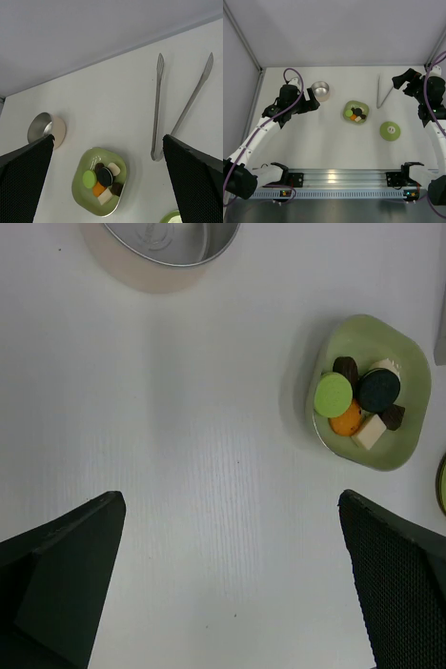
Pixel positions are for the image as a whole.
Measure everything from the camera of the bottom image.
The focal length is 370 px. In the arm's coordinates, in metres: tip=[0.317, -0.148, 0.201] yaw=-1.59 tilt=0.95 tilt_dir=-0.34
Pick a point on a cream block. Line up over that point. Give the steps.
Cream block: at (371, 433)
Going straight down, the gripper lands at: (143, 476)
Gap right in the picture ≈ 0.235 m
Gap up in the picture ≈ 0.041 m
Picture right, in the arm's axes = (cos(yaw), sin(yaw)) = (cos(-1.59), sin(-1.59)) = (-0.019, -1.000)
Picture up, in the arm's axes = (-sin(yaw), cos(yaw)) = (1.000, -0.019)
Move = gap right · picture right + gap up · picture up = 0.235 · (-0.019, -1.000) + 0.041 · (1.000, -0.019) = (0.037, -0.236) m
Goal = tip + move = (0.317, -0.148) + (0.037, -0.236) = (0.354, -0.384) m
Distance to move = √(0.037² + (-0.236)²) = 0.239 m
Lined up already (within 0.02 m)? 0.239 ≥ 0.02, so no
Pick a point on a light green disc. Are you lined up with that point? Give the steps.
Light green disc: at (331, 395)
Going straight down, the gripper lands at: (143, 476)
Gap right in the picture ≈ 0.182 m
Gap up in the picture ≈ 0.078 m
Picture right, in the arm's axes = (cos(yaw), sin(yaw)) = (cos(-1.59), sin(-1.59)) = (-0.019, -1.000)
Picture up, in the arm's axes = (-sin(yaw), cos(yaw)) = (1.000, -0.019)
Move = gap right · picture right + gap up · picture up = 0.182 · (-0.019, -1.000) + 0.078 · (1.000, -0.019) = (0.075, -0.183) m
Goal = tip + move = (0.317, -0.148) + (0.075, -0.183) = (0.392, -0.331) m
Distance to move = √(0.075² + (-0.183)²) = 0.198 m
Lined up (within 0.02 m)? 0.198 ≥ 0.02, so no
